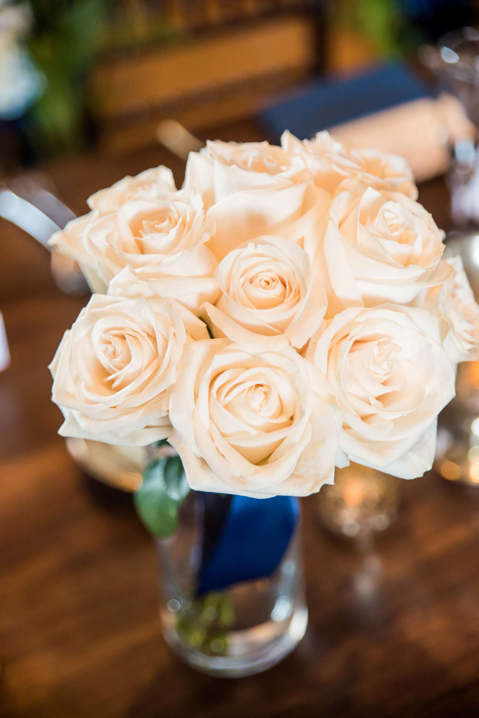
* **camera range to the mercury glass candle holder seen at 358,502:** 71.5cm.
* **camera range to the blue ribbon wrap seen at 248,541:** 58.3cm.
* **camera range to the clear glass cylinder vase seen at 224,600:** 63.4cm.
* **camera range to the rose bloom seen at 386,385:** 49.8cm.
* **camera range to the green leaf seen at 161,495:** 55.7cm.
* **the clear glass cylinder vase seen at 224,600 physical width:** 9.3cm.
